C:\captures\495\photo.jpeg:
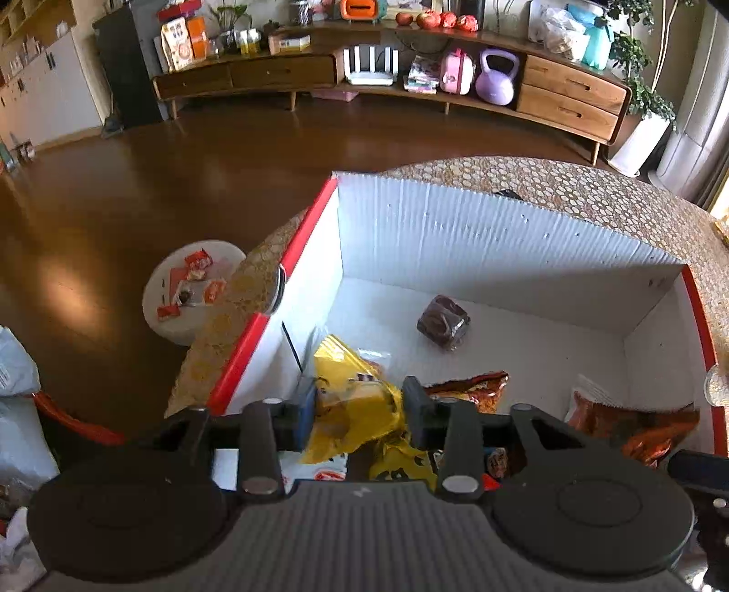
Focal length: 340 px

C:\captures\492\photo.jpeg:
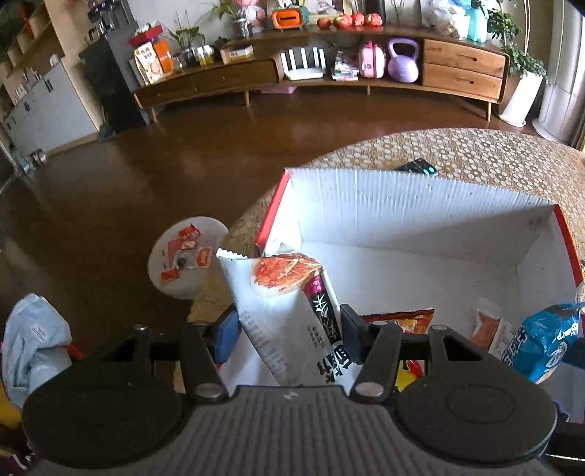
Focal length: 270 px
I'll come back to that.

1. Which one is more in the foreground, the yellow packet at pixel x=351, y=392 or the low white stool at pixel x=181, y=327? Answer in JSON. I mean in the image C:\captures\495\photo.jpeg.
{"result": "yellow packet"}
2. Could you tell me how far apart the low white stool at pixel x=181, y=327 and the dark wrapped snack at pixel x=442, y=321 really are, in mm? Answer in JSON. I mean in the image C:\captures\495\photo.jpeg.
{"result_mm": 580}
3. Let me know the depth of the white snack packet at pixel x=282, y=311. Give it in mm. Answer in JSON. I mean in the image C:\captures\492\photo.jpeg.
{"result_mm": 132}
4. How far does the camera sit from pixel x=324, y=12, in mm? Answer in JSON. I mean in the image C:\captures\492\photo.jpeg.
{"result_mm": 1211}
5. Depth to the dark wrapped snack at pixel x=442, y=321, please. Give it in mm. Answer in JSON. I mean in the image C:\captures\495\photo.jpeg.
{"result_mm": 241}
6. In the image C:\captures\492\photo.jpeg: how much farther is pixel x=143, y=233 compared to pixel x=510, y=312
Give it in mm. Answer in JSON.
{"result_mm": 956}
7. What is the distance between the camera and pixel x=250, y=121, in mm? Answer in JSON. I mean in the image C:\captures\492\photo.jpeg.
{"result_mm": 1542}
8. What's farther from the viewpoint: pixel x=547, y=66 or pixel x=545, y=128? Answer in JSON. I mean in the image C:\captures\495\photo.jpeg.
{"result": "pixel x=545, y=128"}
